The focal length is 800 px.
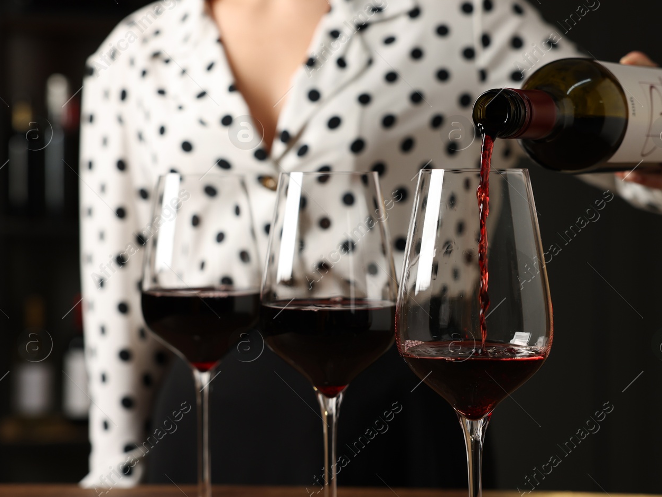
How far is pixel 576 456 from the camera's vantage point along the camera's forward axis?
2345 millimetres

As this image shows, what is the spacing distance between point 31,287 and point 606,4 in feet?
6.19

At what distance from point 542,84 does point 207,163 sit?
544mm

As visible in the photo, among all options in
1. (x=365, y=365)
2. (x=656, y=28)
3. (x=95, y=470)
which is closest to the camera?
(x=365, y=365)

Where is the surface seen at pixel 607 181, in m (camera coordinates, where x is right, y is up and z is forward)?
(0.42, 0.10, 1.20)

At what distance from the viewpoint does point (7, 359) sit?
230 cm

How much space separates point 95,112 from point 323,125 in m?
0.41

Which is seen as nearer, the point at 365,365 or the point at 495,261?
the point at 495,261

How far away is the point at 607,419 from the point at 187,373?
1601 mm

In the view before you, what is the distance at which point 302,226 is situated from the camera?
0.64 metres

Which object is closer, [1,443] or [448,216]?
[448,216]

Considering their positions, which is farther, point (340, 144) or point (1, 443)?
point (1, 443)

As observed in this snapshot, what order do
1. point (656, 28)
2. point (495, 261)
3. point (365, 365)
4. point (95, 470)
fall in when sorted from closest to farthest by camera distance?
point (495, 261) < point (365, 365) < point (95, 470) < point (656, 28)

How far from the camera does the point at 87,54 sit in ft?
8.03

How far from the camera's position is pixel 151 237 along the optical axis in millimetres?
771

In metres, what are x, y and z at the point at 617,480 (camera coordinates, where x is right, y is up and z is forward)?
(0.84, -0.68, 2.32)

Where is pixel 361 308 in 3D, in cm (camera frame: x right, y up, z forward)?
(2, -5, 64)

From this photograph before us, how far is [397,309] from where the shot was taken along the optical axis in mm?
579

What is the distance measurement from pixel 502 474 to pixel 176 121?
1603 mm

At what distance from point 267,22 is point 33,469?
1.69 metres

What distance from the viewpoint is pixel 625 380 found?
2290mm

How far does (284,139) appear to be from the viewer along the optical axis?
1.17 m

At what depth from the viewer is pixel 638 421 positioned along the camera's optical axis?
91.1 inches
